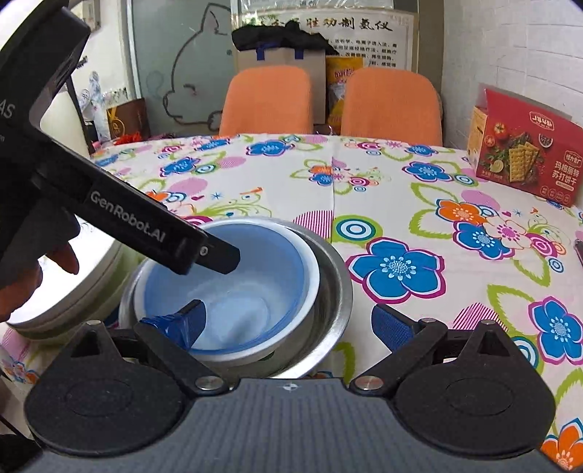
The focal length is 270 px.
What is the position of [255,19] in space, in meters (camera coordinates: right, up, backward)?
(-0.189, 1.147, -1.080)

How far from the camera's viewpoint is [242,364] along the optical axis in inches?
4.27

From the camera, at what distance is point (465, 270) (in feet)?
0.702

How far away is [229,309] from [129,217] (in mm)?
100

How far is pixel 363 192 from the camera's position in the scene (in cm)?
33.6

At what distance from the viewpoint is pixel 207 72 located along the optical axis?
1.343 m

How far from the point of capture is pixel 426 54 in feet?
3.313

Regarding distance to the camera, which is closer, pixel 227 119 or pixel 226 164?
pixel 226 164

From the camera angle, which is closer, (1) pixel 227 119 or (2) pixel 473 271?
(2) pixel 473 271

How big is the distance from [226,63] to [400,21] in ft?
3.203

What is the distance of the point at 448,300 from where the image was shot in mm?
189

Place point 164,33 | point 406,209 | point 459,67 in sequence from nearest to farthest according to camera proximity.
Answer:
point 406,209
point 459,67
point 164,33

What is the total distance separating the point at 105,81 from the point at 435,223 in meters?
2.272

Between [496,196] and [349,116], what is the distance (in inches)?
26.15

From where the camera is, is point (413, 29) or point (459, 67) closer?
point (459, 67)

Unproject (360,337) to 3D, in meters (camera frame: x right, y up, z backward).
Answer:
(0.047, -0.068, -0.173)

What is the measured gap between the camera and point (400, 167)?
40.0 cm

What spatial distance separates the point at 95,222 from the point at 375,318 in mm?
130

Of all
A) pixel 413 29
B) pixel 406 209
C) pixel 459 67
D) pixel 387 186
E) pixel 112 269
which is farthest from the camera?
pixel 413 29

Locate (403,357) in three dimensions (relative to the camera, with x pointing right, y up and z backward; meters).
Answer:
(0.031, -0.033, -0.066)

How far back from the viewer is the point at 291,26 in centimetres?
102.9

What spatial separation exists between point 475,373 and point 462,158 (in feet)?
1.727

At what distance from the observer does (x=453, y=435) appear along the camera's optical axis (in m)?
0.034
